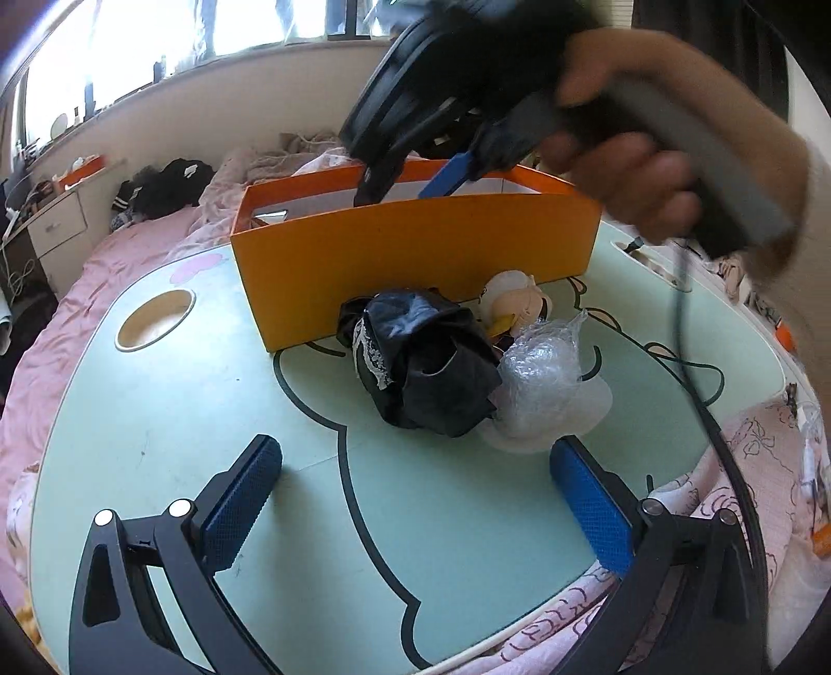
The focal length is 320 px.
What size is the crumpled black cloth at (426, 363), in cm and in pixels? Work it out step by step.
Actual size ≈ 6.1 cm
Edges: (383, 290), (467, 432)
Size in pixels = sqrt((467 - 383)^2 + (432 - 290)^2) = 165 px
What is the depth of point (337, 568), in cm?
8.4
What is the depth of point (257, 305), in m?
0.142
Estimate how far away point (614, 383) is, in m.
0.145
